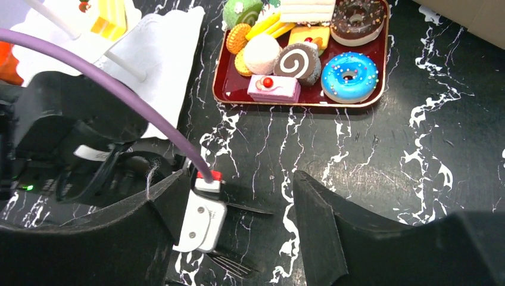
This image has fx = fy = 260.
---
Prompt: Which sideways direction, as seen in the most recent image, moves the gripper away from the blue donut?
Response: Left.

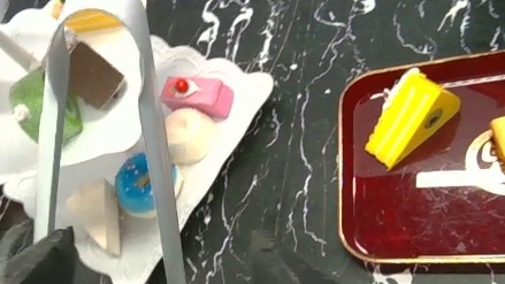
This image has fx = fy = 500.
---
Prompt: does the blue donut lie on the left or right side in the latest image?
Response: Left.

